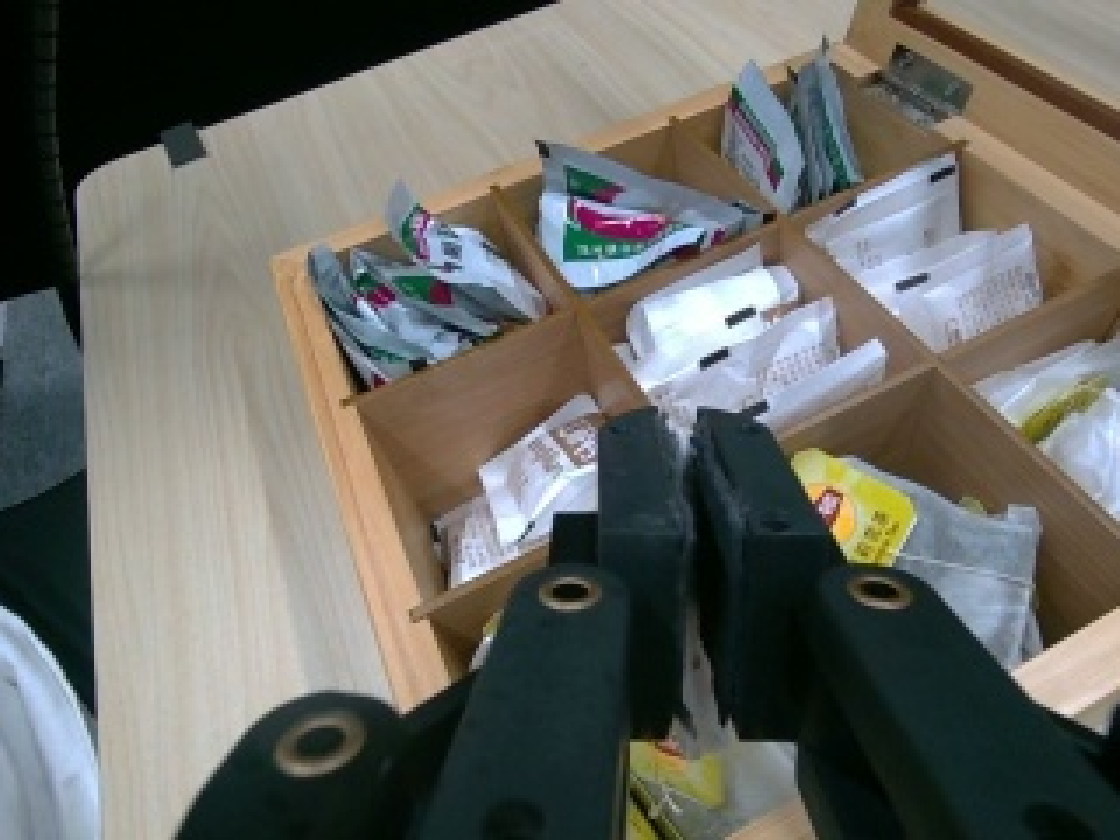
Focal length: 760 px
From the camera's viewpoint, the farther of the hinge at 918,85 and the yellow-labelled sachet at 866,512 is the hinge.
The hinge at 918,85 is approximately 1.9 cm in width.
